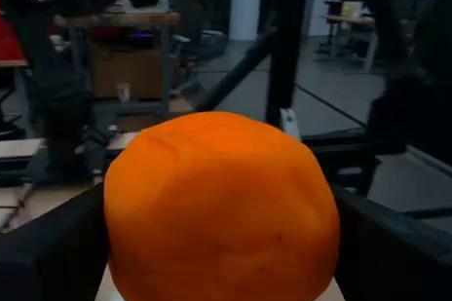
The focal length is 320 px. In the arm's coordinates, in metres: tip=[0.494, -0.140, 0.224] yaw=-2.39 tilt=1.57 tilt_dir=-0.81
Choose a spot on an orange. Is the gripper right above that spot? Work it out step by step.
Orange: at (219, 211)
Spot straight below the gripper: (219, 197)
Offset right in the image ≈ -0.003 m
Offset up in the image ≈ -0.026 m
Image right, in the arm's axes = (cos(yaw), sin(yaw)) = (cos(-2.39), sin(-2.39)) = (-0.731, -0.683)
Image up, in the arm's axes = (-sin(yaw), cos(yaw)) = (0.683, -0.731)
Move = offset right * image right + offset up * image up = -0.003 * (-0.731, -0.683) + (-0.026) * (0.683, -0.731) = (-0.016, 0.021) m
Target = tip + move = (0.494, -0.140) + (-0.016, 0.021) = (0.478, -0.119) m
Distance to move = sqrt((-0.016)^2 + 0.021^2) = 0.026 m
Lined up (within 0.02 m)? 0.026 >= 0.02, so no
